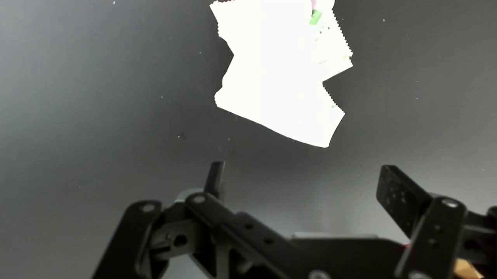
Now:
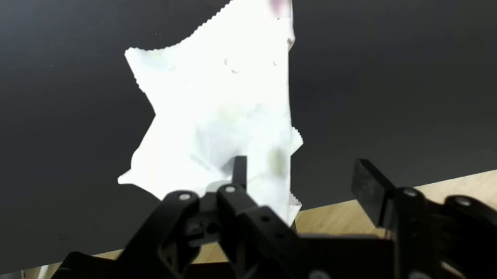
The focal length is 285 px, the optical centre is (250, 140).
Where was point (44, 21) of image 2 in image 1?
[57, 151]
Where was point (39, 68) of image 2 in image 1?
[68, 191]
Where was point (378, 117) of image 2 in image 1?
[449, 159]
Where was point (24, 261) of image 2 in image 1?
out of view
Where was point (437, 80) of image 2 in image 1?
out of view
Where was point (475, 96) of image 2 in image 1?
out of view
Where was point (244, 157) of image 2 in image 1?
moved
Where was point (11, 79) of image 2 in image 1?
[44, 205]
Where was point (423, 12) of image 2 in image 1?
out of view
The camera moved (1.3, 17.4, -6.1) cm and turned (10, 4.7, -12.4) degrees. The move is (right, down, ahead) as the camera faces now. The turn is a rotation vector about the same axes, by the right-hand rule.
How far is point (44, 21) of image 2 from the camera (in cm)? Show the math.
In image 1: (57, 151)
Lens distortion: small
Corrected for the turn = (57, 151) rotated by (-10, -4.7, 12.4) degrees = (16, 156)
Shift in y = 156 - 21 = 135 px
Pixels from centre = 156 - 140 = 16 px
Depth = (focal length * move down - pixels from centre * move ahead) / shift = (285 * 17.4 - 16 * (-6.1)) / 135 = (4959 - (-97.6)) / 135 = 5056.6 / 135 = 37.5 cm
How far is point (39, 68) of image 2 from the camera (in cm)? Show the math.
In image 1: (68, 191)
Lens distortion: small
Corrected for the turn = (68, 191) rotated by (-10, -4.7, 12.4) degrees = (12, 201)
Shift in y = 201 - 68 = 133 px
Pixels from centre = 201 - 140 = 61 px
Depth = (focal length * move down - pixels from centre * move ahead) / shift = (285 * 17.4 - 61 * (-6.1)) / 133 = (4959 - (-372.1)) / 133 = 5331.1 / 133 = 40.1 cm
